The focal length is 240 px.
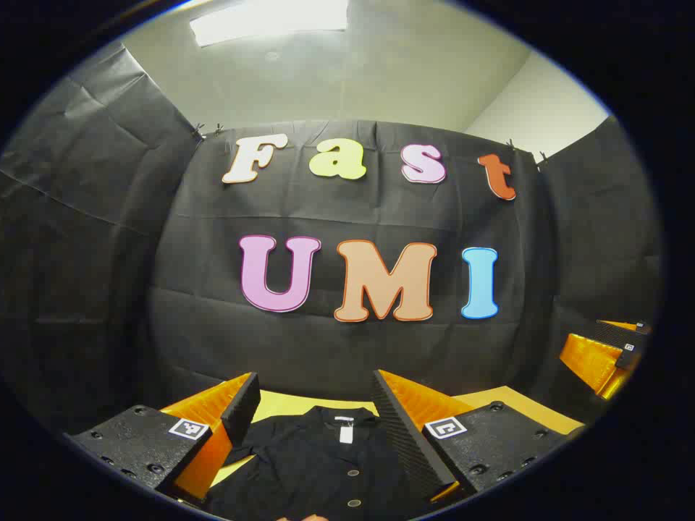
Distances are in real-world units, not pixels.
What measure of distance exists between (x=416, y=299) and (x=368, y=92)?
2045 millimetres

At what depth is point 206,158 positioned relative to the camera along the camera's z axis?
0.919 meters

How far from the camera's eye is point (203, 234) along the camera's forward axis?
0.795m

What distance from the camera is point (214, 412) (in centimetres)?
7.6

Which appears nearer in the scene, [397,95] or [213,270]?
[213,270]

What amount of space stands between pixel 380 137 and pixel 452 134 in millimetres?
381

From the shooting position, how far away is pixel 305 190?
828 mm

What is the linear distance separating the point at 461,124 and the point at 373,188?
75.88 inches

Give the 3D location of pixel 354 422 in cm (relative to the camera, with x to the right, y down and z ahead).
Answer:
(3.8, 49.2, 47.1)

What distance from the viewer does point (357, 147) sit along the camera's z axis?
872 millimetres

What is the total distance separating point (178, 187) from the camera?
854 millimetres

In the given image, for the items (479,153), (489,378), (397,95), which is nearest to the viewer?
(489,378)

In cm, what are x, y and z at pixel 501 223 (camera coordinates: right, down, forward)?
(63.8, -16.8, 77.8)

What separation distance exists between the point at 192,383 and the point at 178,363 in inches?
4.17

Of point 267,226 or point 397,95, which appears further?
point 397,95

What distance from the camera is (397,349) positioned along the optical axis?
69.1 centimetres

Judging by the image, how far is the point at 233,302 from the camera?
0.718 meters

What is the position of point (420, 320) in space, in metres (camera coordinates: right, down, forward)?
(0.247, 0.221, 0.710)

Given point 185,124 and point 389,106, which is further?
point 389,106

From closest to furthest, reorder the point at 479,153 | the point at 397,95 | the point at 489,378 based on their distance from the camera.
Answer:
the point at 489,378 → the point at 479,153 → the point at 397,95

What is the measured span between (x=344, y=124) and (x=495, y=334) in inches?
47.97

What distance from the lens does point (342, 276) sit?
0.735 metres

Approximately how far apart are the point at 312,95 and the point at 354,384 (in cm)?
243.0
